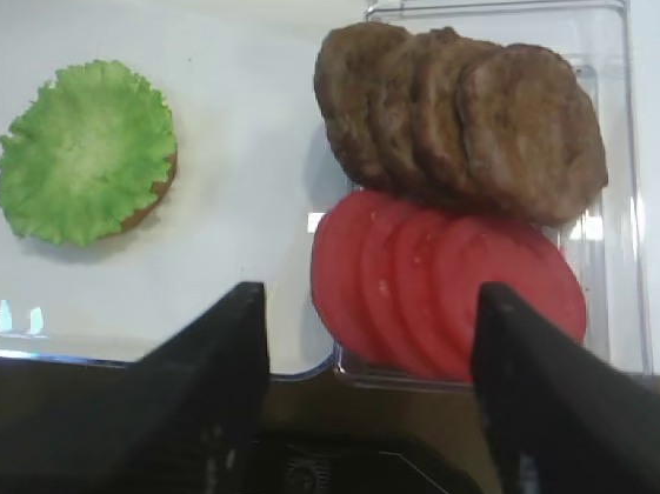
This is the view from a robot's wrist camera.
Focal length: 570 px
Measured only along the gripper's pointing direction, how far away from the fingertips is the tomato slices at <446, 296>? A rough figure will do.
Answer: about 11 cm
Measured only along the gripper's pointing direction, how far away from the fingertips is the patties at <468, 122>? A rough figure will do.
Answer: about 15 cm
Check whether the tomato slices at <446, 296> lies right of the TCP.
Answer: yes
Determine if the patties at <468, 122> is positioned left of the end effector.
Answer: no
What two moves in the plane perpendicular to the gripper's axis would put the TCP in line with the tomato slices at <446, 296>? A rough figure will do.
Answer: 3 cm to the right, 6 cm down
